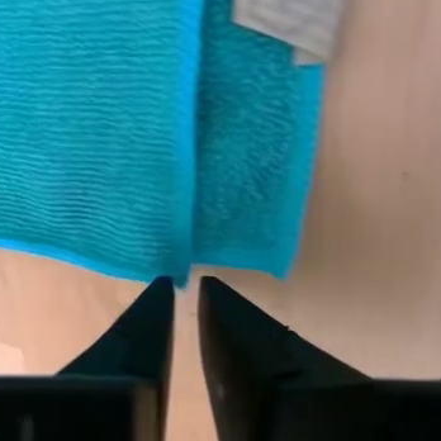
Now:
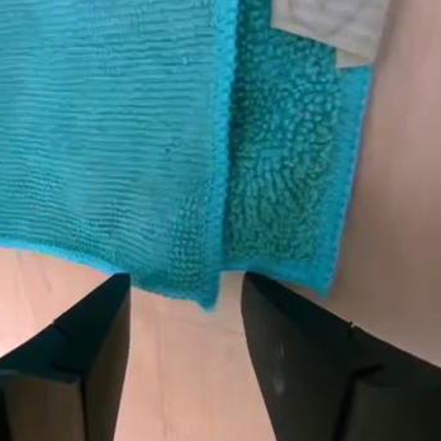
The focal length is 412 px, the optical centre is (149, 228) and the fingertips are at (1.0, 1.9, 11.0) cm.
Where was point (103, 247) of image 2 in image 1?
[68, 238]
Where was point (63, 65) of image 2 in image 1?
[20, 53]
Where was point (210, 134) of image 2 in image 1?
[177, 125]
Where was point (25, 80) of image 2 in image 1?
out of view
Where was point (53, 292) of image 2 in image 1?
[10, 286]
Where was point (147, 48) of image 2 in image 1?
[110, 38]
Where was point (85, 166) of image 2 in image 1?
[45, 157]
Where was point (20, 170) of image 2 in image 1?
out of view
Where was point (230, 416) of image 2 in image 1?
[185, 400]
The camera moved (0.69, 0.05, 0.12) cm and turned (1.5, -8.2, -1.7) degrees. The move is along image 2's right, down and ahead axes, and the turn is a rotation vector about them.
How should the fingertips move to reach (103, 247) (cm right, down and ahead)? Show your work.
Same point in image 1: (68, 238)
Lens distortion: small
Without the rotation = (68, 238) rotated by (-1.5, 8.2, 1.7) degrees = (128, 247)
Shift in x = 128 − 103 = 25 px
Pixels from centre = 128 − 149 = -21 px
Depth = (focal length × move right − pixels from centre × move ahead) / shift = (412 × 0.69 − (-21) × 0.12) / 25 = (284.28 − (-2.52)) / 25 = 286.8 / 25 = 11.5 cm
Right of the camera = (x − centre x) × depth / focal length = (103 − 149) × 11.5 / 412 = -1.3 cm
Down from the camera = (y − centre y) × depth / focal length = (247 − 228) × 11.5 / 412 = 0.5 cm
Offset = (right, down, depth) − fingertips = (-1.3, 0.5, 11.5) − (1.0, 1.9, 11.0) = (-2.3, -1.4, 0.5) cm
Between the fingers? maybe
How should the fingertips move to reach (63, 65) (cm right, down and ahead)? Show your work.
Same point in image 1: (20, 53)
Lens distortion: small
Without the rotation = (20, 53) rotated by (-1.5, 8.2, 1.7) degrees = (88, 68)
Shift in x = 88 − 63 = 25 px
Pixels from centre = 88 − 149 = -61 px
Depth = (focal length × move right − pixels from centre × move ahead) / shift = (412 × 0.69 − (-61) × 0.12) / 25 = (284.28 − (-7.32)) / 25 = 291.6 / 25 = 11.7 cm
Right of the camera = (x − centre x) × depth / focal length = (63 − 149) × 11.7 / 412 = -2.4 cm
Down from the camera = (y − centre y) × depth / focal length = (65 − 228) × 11.7 / 412 = -4.6 cm
Offset = (right, down, depth) − fingertips = (-2.4, -4.6, 11.7) − (1.0, 1.9, 11.0) = (-3.4, -6.5, 0.7) cm
Between the fingers? no
